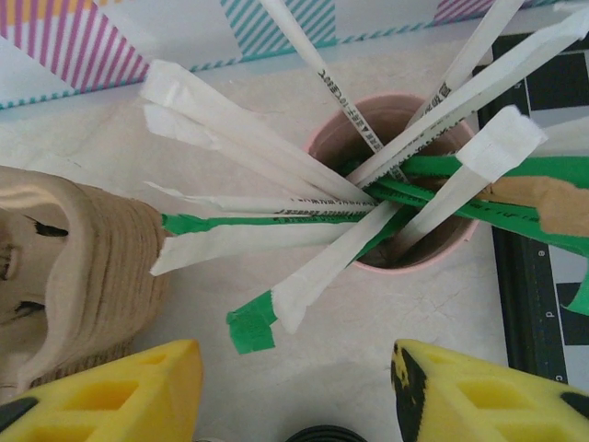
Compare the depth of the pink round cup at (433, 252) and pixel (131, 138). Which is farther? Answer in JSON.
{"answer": "pixel (131, 138)"}
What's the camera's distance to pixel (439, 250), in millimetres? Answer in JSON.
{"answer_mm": 185}
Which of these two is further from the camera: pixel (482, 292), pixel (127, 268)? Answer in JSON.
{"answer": "pixel (482, 292)"}
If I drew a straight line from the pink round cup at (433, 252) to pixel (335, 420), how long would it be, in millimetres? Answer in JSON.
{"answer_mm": 170}
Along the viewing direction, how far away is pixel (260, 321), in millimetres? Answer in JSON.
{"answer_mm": 105}
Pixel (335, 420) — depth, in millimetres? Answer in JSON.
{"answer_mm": 281}
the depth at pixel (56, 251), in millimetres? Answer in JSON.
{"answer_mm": 215}
